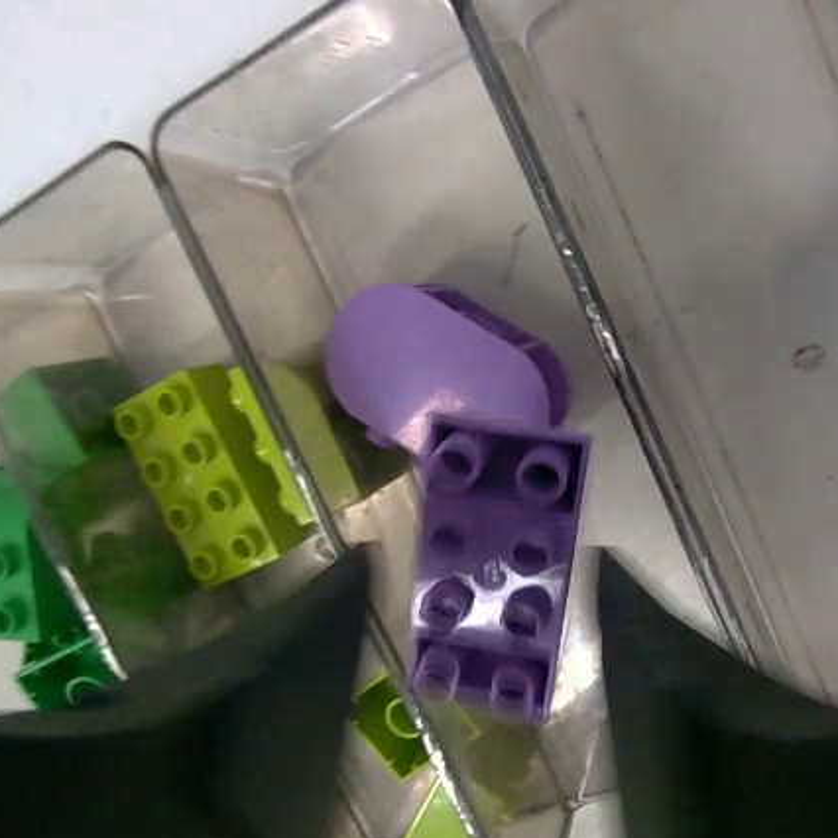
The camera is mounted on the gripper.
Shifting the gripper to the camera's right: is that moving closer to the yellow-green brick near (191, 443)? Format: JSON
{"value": "no"}

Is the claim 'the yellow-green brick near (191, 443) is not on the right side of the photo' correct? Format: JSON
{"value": "yes"}

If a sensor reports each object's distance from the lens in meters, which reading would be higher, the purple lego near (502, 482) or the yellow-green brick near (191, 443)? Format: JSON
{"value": "the yellow-green brick"}

